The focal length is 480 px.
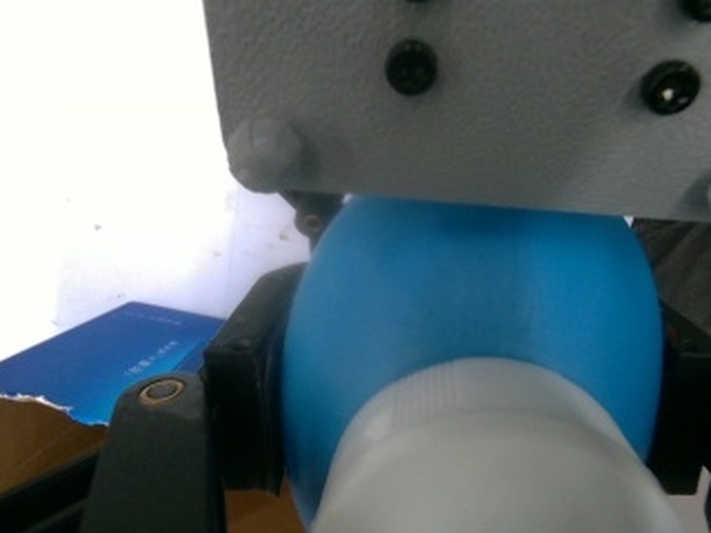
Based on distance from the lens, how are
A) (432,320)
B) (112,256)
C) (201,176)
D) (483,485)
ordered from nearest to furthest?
(483,485), (432,320), (201,176), (112,256)

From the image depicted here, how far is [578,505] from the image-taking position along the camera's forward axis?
4.2cm

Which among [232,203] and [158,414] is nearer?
[158,414]

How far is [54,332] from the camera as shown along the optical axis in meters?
0.44

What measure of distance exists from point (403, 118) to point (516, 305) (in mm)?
29

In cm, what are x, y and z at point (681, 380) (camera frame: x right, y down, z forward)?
(5.1, 1.8, 7.1)

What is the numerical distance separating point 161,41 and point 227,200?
12.5 cm

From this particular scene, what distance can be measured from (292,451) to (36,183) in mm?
426

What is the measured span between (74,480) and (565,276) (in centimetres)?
7.3

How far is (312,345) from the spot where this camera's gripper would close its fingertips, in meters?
0.05

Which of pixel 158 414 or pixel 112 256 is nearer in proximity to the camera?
pixel 158 414

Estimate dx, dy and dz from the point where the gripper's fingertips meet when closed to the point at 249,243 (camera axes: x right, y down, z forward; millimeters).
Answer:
(-103, -26, 283)

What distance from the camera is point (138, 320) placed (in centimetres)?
38.8

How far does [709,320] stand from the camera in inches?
16.63

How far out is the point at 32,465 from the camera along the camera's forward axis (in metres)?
0.34

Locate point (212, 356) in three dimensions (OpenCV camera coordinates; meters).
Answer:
(-0.022, 0.014, 0.076)

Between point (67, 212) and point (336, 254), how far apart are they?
1.361 ft

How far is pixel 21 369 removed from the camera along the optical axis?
29.5 centimetres

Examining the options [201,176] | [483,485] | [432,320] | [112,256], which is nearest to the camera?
[483,485]

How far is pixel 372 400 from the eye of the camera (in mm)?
64

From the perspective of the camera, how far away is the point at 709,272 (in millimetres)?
426

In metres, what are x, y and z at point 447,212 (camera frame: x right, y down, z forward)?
(0.013, -0.008, 0.067)

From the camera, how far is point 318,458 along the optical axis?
7.3 cm

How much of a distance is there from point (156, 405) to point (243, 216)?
0.33 meters

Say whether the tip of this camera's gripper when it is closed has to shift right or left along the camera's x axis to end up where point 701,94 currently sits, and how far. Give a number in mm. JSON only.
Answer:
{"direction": "right", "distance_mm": 17}

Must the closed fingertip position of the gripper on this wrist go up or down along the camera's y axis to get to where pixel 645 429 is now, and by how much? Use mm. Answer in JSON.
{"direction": "down", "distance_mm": 17}
